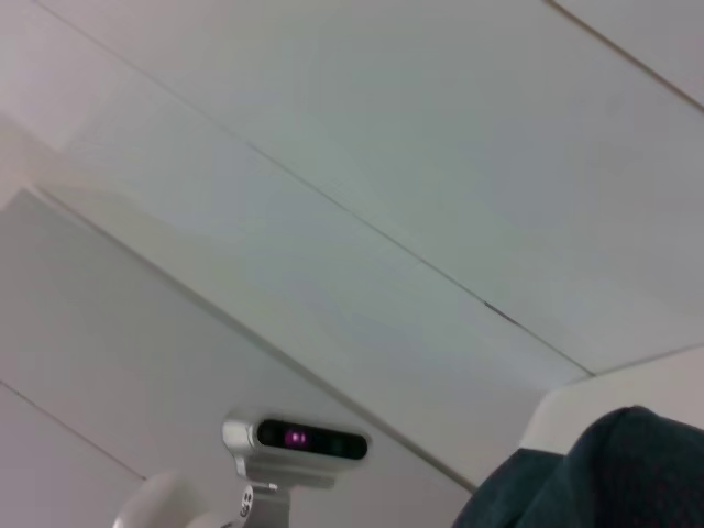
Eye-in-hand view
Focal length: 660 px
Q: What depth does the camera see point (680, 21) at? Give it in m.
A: 0.366 metres
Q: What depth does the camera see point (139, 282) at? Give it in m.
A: 1.369 metres
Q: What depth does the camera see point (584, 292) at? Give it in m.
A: 0.609 metres
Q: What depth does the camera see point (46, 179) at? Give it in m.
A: 1.237 metres
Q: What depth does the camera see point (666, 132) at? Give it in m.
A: 0.429 metres
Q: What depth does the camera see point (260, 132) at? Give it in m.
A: 0.665 metres
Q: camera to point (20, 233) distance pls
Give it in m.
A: 1.365 metres
